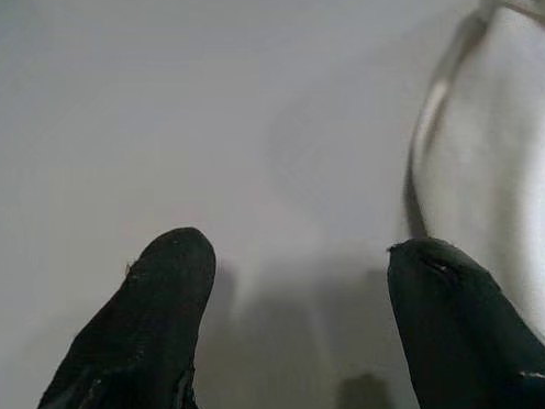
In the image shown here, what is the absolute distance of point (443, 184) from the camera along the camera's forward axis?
15.2cm

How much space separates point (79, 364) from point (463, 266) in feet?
0.209

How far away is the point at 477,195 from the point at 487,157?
18 mm

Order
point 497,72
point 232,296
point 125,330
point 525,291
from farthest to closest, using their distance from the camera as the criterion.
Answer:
point 497,72 → point 232,296 → point 525,291 → point 125,330

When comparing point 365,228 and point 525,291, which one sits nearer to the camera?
point 525,291

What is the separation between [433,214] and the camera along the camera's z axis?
0.144m

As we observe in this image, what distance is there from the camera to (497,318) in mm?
67

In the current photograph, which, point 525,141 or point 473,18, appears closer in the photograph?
point 525,141

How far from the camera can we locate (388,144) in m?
0.176

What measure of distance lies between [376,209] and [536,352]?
0.094 m

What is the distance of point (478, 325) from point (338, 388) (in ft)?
0.183

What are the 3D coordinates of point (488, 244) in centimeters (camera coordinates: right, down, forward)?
(6.1, 1.1, 12.7)

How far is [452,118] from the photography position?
173mm

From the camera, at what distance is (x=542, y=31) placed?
0.618 feet

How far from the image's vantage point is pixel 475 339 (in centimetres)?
6.6

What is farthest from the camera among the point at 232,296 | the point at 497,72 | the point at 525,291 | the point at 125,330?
the point at 497,72

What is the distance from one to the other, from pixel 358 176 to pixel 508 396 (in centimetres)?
11.4

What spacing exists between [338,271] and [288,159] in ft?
0.206

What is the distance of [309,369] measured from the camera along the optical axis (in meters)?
0.119

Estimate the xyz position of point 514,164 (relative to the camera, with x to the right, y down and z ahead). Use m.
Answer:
(0.078, -0.013, 0.145)

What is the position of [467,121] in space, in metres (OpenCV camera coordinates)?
(0.073, -0.031, 0.169)

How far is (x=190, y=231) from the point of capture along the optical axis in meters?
0.102

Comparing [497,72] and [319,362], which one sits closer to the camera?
[319,362]
